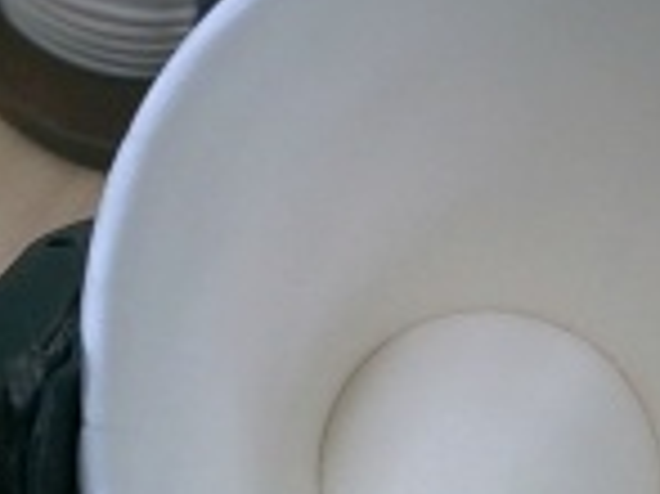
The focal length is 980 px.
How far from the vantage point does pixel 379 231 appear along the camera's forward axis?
110 mm

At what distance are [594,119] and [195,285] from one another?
0.138 ft

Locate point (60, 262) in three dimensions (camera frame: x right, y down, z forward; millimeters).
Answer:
(-23, 1, 85)

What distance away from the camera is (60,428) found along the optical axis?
0.239 ft

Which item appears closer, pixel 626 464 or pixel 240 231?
pixel 240 231

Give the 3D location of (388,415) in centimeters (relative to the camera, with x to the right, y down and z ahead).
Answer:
(0.8, 2.3, 13.0)

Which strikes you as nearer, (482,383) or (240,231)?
(240,231)

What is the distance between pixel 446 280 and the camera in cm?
12.7

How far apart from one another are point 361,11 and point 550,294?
0.05m

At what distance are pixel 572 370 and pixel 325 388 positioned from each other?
0.03 m

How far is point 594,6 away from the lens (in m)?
0.09

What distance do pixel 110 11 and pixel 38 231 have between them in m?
0.05

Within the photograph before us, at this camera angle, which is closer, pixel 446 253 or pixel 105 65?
pixel 446 253

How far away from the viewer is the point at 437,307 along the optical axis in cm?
13.3

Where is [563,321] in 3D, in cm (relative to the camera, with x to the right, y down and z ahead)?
(3.1, 1.0, 12.9)

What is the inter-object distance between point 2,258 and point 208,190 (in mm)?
148

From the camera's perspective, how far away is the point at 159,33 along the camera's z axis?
0.22m

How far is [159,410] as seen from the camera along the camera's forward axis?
8.3 centimetres

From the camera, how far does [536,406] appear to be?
0.13 meters

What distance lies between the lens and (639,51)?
0.09 meters

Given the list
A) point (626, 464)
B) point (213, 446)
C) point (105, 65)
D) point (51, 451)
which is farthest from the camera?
point (105, 65)

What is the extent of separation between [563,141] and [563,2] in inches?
0.61

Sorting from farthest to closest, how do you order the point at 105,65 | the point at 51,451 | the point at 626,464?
the point at 105,65 > the point at 626,464 > the point at 51,451
